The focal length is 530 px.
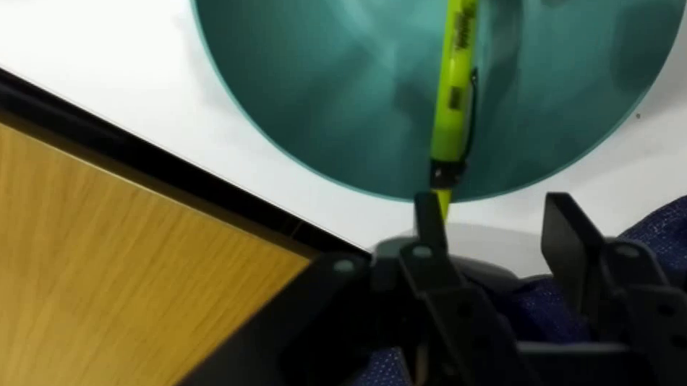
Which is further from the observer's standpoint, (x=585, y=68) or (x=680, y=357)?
(x=585, y=68)

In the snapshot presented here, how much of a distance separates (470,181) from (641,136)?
0.12 m

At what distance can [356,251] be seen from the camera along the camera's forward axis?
381 mm

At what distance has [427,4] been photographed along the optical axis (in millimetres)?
247

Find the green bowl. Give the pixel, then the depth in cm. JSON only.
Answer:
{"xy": [273, 50], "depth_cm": 23.3}

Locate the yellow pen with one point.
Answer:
(460, 45)

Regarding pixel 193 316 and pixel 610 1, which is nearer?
pixel 610 1

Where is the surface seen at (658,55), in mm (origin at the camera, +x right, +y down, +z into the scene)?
(122, -53, 193)

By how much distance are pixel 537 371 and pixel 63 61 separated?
0.30 meters

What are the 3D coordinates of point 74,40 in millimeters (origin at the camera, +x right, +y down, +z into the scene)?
(-142, -82, 295)

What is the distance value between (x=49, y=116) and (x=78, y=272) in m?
0.13

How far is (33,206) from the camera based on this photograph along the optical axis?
376mm

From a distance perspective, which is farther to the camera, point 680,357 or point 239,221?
point 239,221

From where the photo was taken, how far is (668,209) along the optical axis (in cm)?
31.7

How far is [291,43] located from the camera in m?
0.24

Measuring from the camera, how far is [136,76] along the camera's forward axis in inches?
12.02

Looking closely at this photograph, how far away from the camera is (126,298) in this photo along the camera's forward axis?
1.405 ft

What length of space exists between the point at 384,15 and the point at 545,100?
0.288 feet

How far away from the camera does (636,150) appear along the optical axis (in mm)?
295
